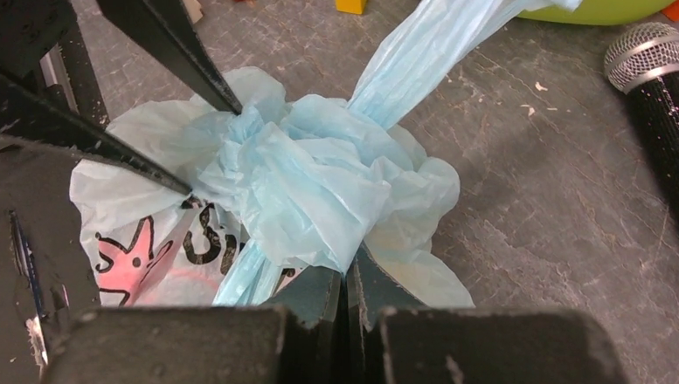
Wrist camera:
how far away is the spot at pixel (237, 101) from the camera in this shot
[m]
0.179m from the camera.
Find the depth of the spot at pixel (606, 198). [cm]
It's roughly 28.3cm from the lens.
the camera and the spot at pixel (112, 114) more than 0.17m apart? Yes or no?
yes
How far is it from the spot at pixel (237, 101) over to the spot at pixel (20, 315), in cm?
Close to 27.1cm.
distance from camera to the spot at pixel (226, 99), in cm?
Approximately 17.4cm.
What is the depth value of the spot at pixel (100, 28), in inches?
Estimated at 15.0in.
